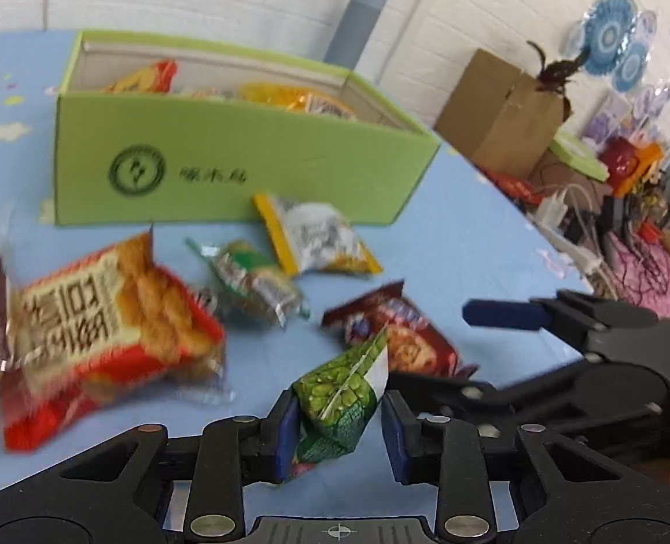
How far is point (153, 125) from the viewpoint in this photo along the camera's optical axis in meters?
0.223

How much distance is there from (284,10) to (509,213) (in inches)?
20.62

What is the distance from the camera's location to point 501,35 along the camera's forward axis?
88.3cm

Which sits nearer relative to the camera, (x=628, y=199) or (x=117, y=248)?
(x=117, y=248)

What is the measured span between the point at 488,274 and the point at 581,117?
1.193 m

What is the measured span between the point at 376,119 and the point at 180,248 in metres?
0.231

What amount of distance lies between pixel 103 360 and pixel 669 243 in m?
2.184

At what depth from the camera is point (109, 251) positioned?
0.602ft

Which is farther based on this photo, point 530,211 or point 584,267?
point 530,211

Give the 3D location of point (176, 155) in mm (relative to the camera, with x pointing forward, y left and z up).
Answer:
(244, 96, 72)

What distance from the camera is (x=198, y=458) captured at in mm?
79

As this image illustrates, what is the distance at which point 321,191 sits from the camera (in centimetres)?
32.2

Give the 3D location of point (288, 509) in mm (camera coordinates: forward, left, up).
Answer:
(169, 21, -104)

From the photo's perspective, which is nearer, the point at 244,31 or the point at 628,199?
the point at 244,31

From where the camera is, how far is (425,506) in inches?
7.65

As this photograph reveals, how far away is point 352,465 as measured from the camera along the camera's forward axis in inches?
7.83

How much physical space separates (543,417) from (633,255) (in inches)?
52.18

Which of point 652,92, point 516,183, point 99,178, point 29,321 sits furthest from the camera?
point 652,92

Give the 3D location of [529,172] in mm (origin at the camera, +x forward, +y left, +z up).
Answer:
(1046, -512, 271)

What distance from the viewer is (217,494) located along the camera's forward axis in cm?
6.7

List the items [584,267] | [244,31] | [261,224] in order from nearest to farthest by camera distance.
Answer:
[261,224] < [244,31] < [584,267]

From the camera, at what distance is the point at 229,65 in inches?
14.38

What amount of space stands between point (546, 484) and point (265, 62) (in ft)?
1.352
